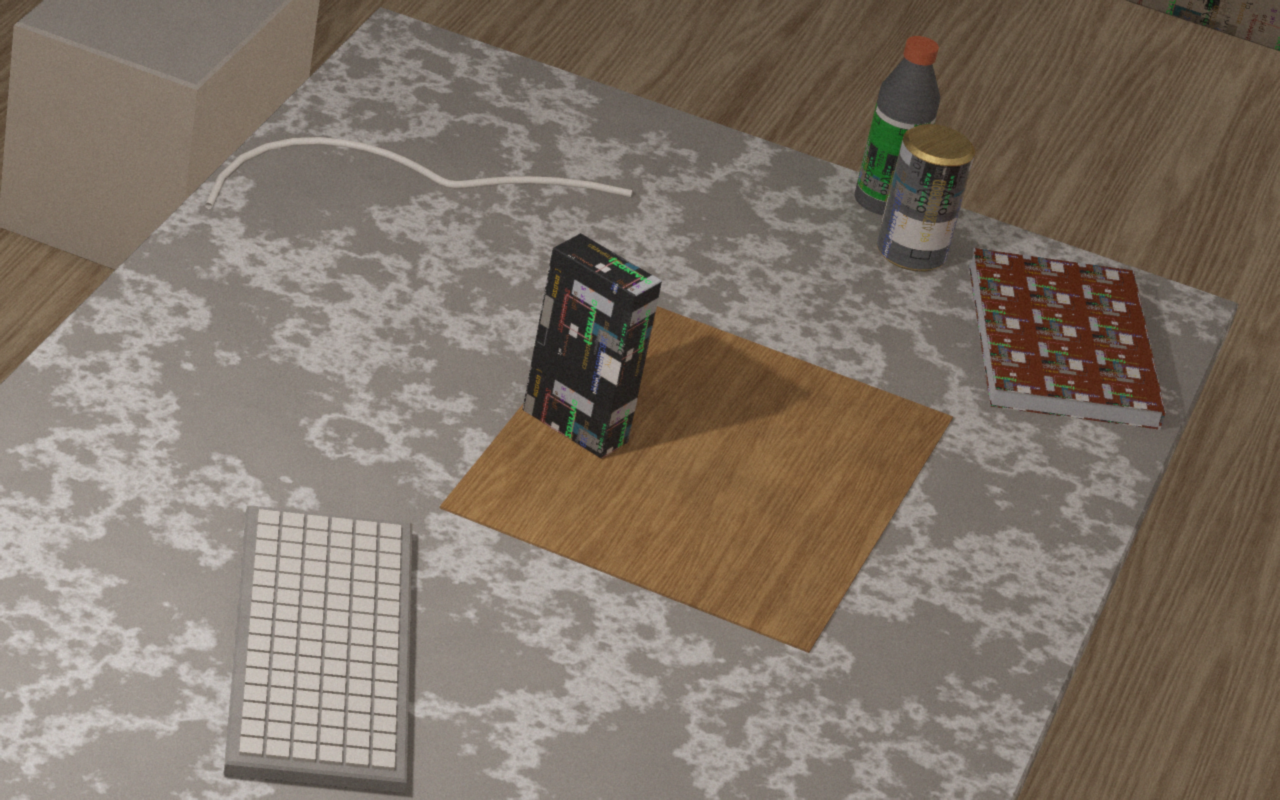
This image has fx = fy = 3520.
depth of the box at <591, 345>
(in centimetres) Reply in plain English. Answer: It's about 285 centimetres away.
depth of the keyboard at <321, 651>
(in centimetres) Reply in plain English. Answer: It's about 262 centimetres away.
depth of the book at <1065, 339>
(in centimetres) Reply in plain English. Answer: It's about 312 centimetres away.
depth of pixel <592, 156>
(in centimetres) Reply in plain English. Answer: It's about 328 centimetres away.
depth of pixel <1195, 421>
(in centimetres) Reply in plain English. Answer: It's about 444 centimetres away.
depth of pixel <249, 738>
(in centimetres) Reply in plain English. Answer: It's about 252 centimetres away.
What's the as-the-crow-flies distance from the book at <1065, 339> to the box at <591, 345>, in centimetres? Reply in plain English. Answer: The distance is about 50 centimetres.
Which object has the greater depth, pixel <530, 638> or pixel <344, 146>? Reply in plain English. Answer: Pixel <344, 146>, it's more distant.
